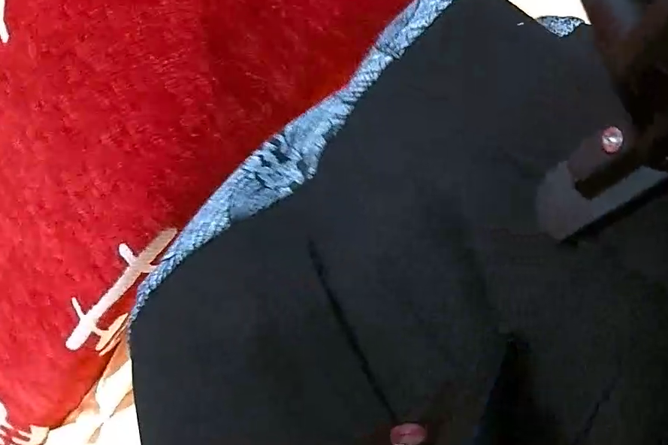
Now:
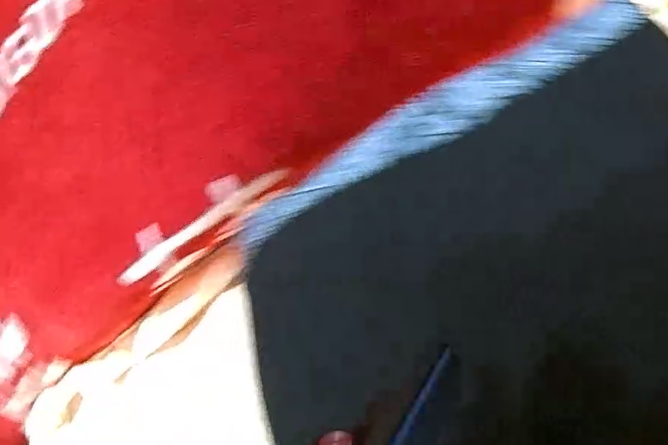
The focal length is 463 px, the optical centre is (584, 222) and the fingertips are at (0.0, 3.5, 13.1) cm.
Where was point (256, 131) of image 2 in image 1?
[143, 190]
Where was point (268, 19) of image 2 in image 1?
[130, 76]
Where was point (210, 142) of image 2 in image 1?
[106, 207]
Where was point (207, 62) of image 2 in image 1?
[86, 129]
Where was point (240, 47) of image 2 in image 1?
[113, 108]
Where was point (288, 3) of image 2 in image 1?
[149, 51]
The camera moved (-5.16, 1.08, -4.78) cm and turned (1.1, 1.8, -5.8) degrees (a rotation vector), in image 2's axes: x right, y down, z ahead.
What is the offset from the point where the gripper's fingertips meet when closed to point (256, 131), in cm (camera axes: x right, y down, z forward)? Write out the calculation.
Match in image 1: (143, 190)
Lens distortion: too large to triangulate
Depth by eye ≈ 19.4 cm
Right of the camera ≈ -17.2 cm
Down from the camera ≈ -4.8 cm
Offset = (right, down, depth) - fingertips = (-17.2, -4.8, 19.4) - (0.0, 3.5, 13.1) = (-17.2, -8.3, 6.3) cm
Would the fingertips close on that exact spot? no
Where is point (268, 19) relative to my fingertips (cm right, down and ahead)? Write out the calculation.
Match in image 1: (130, 76)
Lens distortion: too large to triangulate
Depth by eye ≈ 16.6 cm
Right of the camera ≈ -15.0 cm
Down from the camera ≈ -9.6 cm
Offset = (right, down, depth) - fingertips = (-15.0, -9.6, 16.6) - (0.0, 3.5, 13.1) = (-15.0, -13.1, 3.5) cm
Would the fingertips close on that exact spot? no
